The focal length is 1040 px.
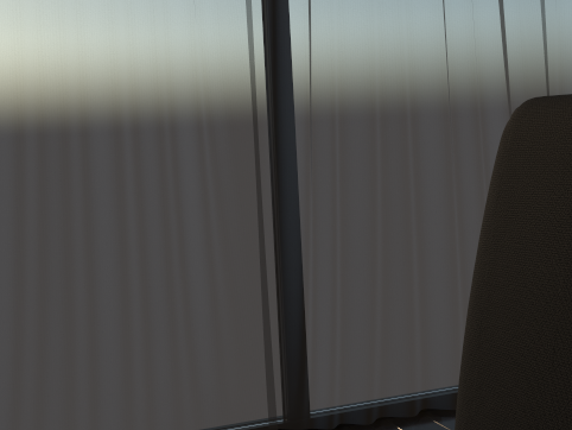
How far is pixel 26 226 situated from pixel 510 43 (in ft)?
5.68

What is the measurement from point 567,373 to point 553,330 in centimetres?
3

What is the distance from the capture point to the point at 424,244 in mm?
3442

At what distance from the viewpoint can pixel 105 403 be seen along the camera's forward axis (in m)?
3.02

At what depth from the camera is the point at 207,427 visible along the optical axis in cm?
314

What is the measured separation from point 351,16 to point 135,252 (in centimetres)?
100

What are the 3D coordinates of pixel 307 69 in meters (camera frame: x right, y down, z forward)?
(0.07, -0.44, 3.14)

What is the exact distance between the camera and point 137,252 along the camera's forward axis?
119 inches

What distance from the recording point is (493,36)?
3.46 m

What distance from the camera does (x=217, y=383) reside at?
3.12 meters

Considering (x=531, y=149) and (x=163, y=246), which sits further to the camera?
(x=163, y=246)

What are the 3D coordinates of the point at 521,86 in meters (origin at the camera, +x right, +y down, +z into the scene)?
(0.80, -0.44, 3.54)

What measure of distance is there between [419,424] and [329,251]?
617 mm

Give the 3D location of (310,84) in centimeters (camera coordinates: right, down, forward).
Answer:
(7, -40, 315)

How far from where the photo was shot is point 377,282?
3.32 m

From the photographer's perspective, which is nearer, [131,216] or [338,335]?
[131,216]

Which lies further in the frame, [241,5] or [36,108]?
[241,5]

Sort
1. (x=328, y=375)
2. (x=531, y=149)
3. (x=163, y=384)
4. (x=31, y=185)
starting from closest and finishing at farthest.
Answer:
(x=531, y=149) → (x=31, y=185) → (x=163, y=384) → (x=328, y=375)

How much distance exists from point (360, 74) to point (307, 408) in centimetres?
104

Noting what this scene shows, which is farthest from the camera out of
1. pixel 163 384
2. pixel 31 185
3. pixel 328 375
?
pixel 328 375

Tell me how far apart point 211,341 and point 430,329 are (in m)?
0.78

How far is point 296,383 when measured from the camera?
3.23 metres

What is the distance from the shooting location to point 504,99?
11.4 ft
